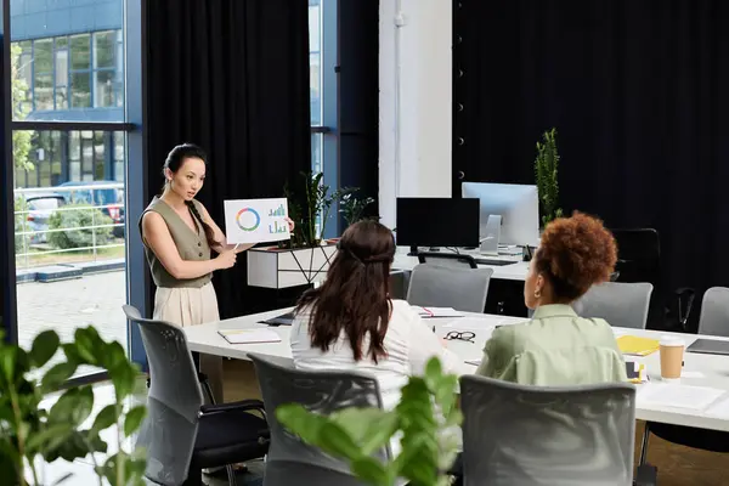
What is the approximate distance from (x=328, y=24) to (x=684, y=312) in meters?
3.50

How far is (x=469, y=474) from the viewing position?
2670mm

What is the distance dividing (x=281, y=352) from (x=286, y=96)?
398 centimetres

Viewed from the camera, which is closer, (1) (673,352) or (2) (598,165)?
(1) (673,352)

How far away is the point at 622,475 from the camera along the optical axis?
2.56m

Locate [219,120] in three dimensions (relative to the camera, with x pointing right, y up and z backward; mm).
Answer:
(-978, 822, -6844)

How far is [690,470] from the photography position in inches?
182

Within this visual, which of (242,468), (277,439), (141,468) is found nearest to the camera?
(141,468)

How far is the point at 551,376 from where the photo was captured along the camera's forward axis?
8.75 ft

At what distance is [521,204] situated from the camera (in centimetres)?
644

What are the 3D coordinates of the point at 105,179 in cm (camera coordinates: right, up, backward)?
(-165, 41, -646)

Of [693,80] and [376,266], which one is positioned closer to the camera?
[376,266]

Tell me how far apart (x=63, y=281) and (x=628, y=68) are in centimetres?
432

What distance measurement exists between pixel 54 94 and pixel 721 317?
158 inches

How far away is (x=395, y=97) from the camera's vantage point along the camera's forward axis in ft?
26.6

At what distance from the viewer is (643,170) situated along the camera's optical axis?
755cm

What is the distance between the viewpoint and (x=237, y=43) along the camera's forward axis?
6988mm

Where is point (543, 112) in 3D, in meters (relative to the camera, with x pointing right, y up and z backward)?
(1.41, 1.03, -8.02)

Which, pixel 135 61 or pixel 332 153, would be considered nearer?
pixel 135 61

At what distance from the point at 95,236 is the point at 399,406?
6149 mm

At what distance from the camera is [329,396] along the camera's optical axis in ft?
8.78

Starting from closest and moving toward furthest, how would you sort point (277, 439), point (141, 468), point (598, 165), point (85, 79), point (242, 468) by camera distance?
1. point (141, 468)
2. point (277, 439)
3. point (242, 468)
4. point (85, 79)
5. point (598, 165)

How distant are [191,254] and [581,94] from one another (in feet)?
13.9
